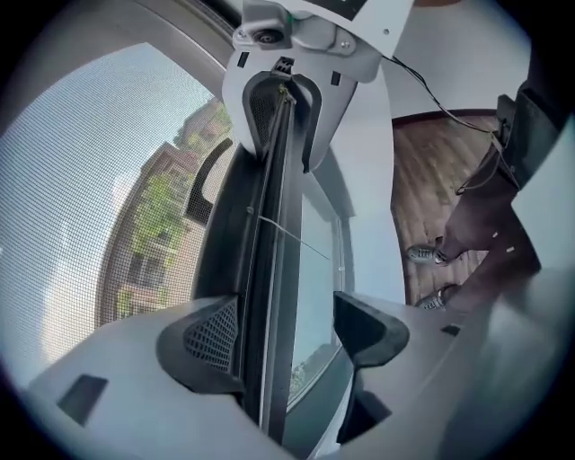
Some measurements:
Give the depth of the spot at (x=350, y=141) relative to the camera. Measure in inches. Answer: About 17.0 inches
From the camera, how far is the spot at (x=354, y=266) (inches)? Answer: About 31.5 inches
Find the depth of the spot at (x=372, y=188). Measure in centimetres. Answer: About 64.9 centimetres
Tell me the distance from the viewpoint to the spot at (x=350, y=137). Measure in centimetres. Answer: About 41.6 centimetres
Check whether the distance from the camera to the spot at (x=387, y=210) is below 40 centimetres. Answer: No
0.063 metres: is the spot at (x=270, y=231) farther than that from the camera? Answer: Yes
